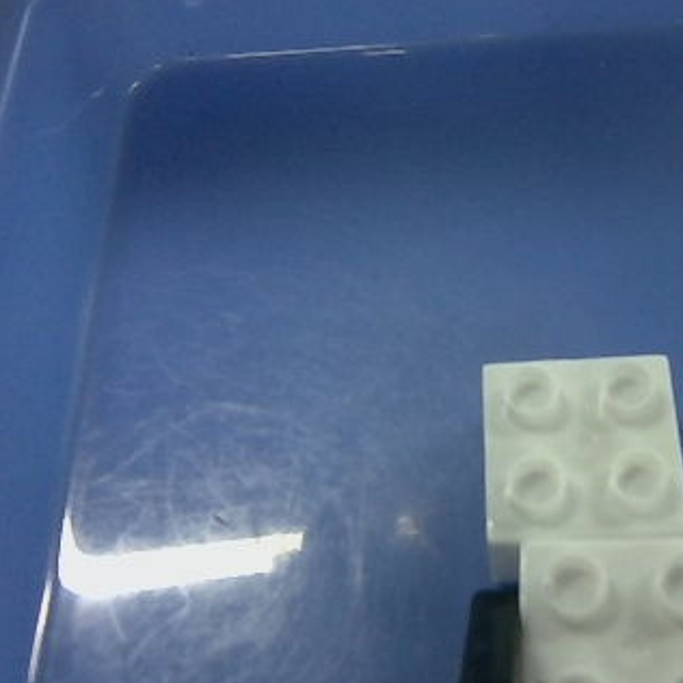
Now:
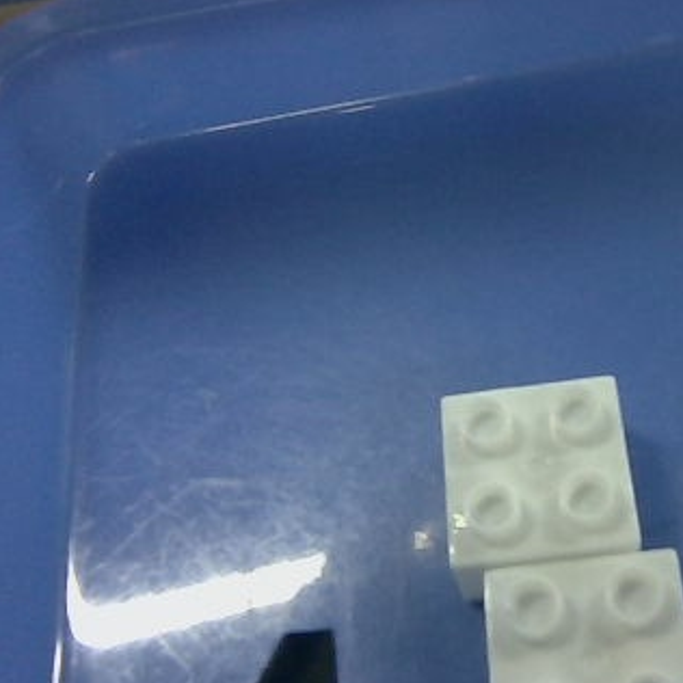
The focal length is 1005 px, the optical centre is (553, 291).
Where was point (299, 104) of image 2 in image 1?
[354, 39]
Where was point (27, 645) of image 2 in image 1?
[18, 546]
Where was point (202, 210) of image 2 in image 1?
[243, 134]
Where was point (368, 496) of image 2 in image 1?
[390, 439]
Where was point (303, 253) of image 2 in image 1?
[344, 189]
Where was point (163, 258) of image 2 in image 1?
[198, 177]
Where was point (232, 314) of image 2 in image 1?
[265, 241]
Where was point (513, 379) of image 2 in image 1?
[551, 338]
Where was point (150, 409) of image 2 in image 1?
[171, 327]
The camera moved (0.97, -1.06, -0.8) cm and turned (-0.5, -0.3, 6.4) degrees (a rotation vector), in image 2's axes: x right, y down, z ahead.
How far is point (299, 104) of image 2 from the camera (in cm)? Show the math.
Match in image 1: (354, 39)
Lens distortion: small
Corrected for the turn = (354, 39) rotated by (0.5, 0.3, -6.4) degrees = (332, 53)
Disparity in y = 53 − 104 = -51 px
Pixels from centre = 53 − 291 = -238 px
Depth = (focal length × move down − pixels from centre × move ahead) ÷ disparity = (1005 × (-1.06) − (-238) × (-0.8)) ÷ (-51) = (-1065.3 − 190.4) ÷ (-51) = -1255.7 ÷ (-51) = 24.6 cm
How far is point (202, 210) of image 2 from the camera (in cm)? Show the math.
Match in image 1: (243, 134)
Lens distortion: small
Corrected for the turn = (243, 134) rotated by (0.5, 0.3, -6.4) degrees = (232, 161)
Disparity in y = 161 − 210 = -49 px
Pixels from centre = 161 − 291 = -130 px
Depth = (focal length × move down − pixels from centre × move ahead) ÷ disparity = (1005 × (-1.06) − (-130) × (-0.8)) ÷ (-49) = (-1065.3 − 104) ÷ (-49) = -1169.3 ÷ (-49) = 23.9 cm
